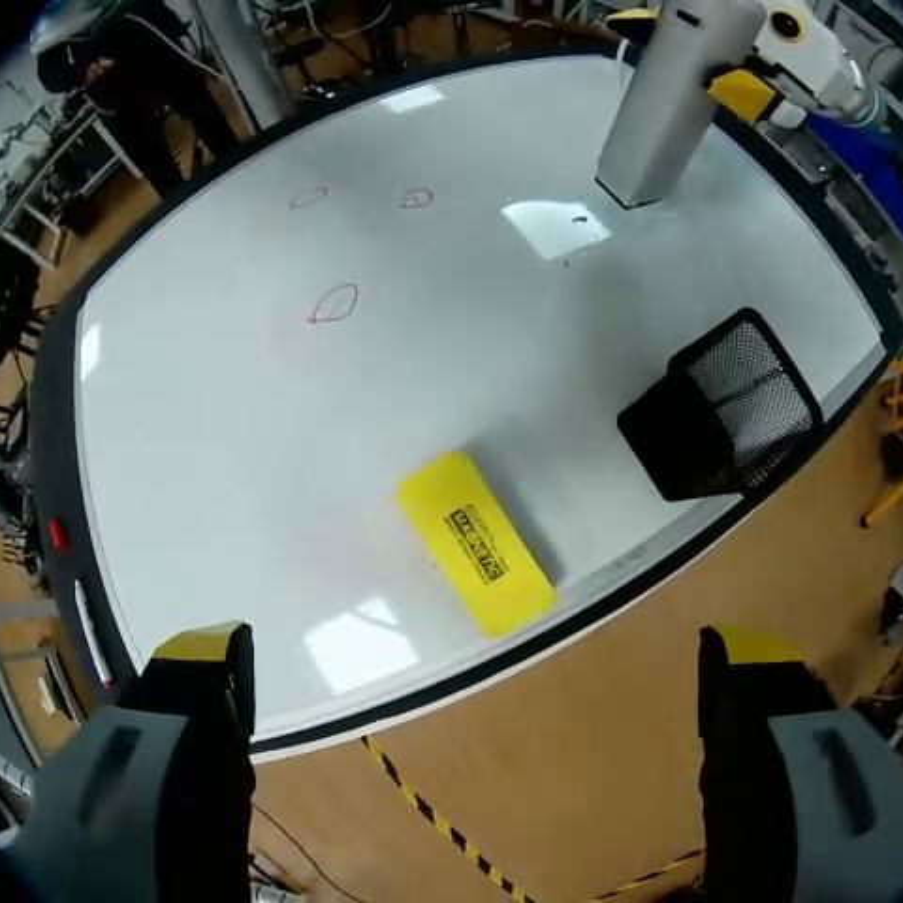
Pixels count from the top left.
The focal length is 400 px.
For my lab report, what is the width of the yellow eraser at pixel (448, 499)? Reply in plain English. The real width of the yellow eraser at pixel (448, 499) is roughly 4.7 centimetres.
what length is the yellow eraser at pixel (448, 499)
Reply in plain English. The object referred to as the yellow eraser at pixel (448, 499) is roughly 11.0 centimetres long.
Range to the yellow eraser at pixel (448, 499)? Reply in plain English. The distance between the lens and the yellow eraser at pixel (448, 499) is 22.7 centimetres.
